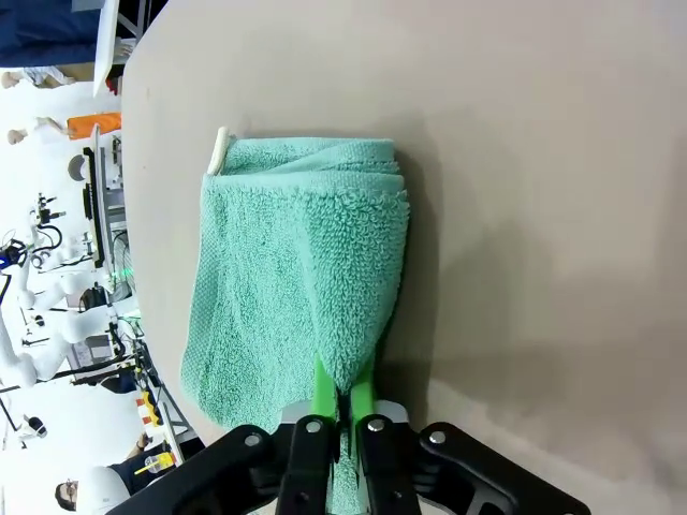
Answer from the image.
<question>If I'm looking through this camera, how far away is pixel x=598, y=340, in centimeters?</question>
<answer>Roughly 9.4 cm.</answer>
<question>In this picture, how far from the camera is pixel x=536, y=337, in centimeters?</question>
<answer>11.0 cm, roughly.</answer>
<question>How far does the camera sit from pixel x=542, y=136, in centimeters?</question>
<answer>I'd say 9.6 cm.</answer>
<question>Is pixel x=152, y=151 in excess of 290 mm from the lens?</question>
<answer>Yes</answer>
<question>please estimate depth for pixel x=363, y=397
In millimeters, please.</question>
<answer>Maybe 121 mm.</answer>
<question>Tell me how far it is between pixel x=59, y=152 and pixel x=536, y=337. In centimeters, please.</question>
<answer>419.2 cm or so.</answer>
